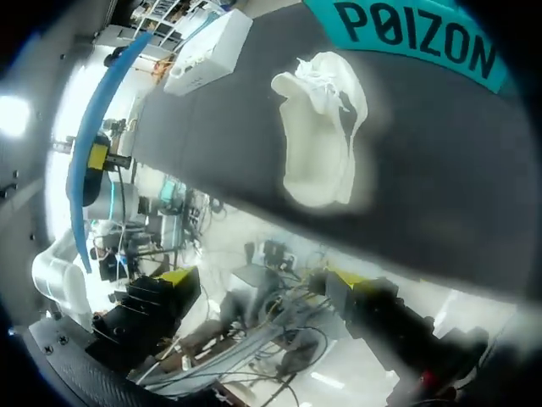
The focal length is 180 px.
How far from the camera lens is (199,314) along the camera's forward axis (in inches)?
75.43

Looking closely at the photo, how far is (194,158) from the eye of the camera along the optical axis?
537mm

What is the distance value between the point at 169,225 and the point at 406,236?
2.026 metres

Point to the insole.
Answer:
(97, 126)

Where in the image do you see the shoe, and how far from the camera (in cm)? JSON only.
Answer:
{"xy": [322, 140], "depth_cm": 22.0}

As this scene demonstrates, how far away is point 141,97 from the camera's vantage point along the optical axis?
9.947 ft

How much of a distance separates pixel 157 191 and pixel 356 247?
3026 millimetres

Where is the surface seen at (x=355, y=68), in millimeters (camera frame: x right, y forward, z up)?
(175, 236, 265)

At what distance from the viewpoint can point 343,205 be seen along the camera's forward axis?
272 mm

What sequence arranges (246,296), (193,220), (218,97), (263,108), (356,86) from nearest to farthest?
(356,86) → (263,108) → (218,97) → (246,296) → (193,220)

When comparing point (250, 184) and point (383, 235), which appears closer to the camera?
point (383, 235)

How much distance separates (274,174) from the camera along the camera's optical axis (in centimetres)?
35.2

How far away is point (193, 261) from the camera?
1903 millimetres

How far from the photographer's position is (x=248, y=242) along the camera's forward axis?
1.380 meters

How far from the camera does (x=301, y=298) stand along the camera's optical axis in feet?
3.123

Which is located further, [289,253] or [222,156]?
[289,253]

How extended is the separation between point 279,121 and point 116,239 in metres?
2.302

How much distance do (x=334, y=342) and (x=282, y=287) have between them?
0.485 metres

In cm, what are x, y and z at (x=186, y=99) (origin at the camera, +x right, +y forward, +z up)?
(-33.4, 61.4, 45.2)
